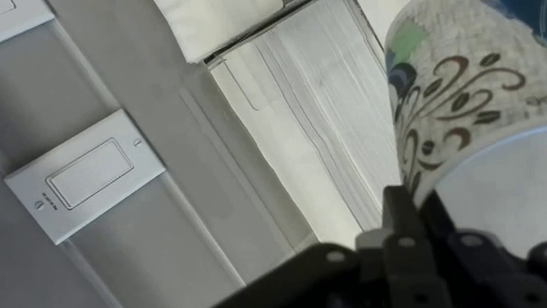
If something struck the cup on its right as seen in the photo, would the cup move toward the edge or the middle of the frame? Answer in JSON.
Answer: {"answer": "the middle"}
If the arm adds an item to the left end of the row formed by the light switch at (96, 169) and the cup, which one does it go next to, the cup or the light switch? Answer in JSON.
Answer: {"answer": "the light switch"}
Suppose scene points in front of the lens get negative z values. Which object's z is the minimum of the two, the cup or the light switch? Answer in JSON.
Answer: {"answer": "the light switch"}
